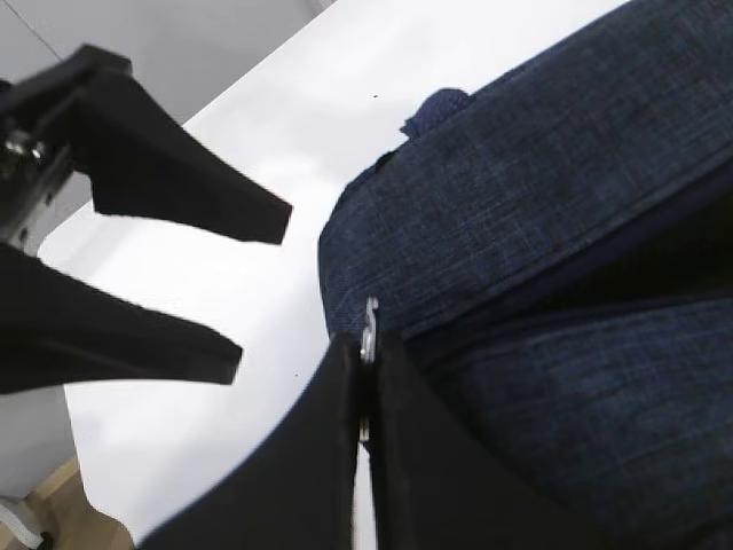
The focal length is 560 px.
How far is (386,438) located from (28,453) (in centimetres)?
151.1

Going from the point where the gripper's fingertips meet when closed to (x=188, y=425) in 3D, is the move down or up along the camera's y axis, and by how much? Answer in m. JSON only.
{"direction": "down", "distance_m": 0.094}

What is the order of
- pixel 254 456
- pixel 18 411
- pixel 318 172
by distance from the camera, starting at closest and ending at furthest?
pixel 254 456 → pixel 318 172 → pixel 18 411

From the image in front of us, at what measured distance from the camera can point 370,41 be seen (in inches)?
25.69

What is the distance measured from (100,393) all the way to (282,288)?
175mm

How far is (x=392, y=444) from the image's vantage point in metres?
0.080

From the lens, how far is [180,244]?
21.81 inches

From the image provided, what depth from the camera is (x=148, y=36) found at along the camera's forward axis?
1.009m

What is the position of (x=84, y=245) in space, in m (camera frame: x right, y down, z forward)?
(-0.325, -0.010, 0.645)

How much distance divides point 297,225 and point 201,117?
0.329 meters

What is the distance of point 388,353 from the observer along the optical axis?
0.108 meters

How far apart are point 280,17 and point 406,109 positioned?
0.696 meters

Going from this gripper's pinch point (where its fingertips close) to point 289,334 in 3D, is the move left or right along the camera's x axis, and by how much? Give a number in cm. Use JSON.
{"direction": "left", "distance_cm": 5.7}

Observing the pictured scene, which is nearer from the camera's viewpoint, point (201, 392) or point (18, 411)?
point (201, 392)

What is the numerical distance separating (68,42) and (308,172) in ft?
2.214

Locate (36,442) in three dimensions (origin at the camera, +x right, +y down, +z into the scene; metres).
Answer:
(-0.761, 0.430, 1.294)

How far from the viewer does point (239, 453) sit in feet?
1.182

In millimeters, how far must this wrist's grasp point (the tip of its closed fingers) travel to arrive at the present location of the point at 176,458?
311

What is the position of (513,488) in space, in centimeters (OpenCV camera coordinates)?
(1.7, 2.8, 6.7)

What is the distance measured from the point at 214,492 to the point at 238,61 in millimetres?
1140

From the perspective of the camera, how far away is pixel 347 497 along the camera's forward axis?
0.073 m

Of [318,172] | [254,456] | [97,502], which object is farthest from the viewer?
[318,172]

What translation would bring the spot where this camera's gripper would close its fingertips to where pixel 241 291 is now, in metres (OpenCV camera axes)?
(-0.105, 0.005, 0.343)

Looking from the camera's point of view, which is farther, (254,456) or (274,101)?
(274,101)

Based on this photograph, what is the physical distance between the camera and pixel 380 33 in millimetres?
653

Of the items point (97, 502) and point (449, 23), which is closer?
point (97, 502)

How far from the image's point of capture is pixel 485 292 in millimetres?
119
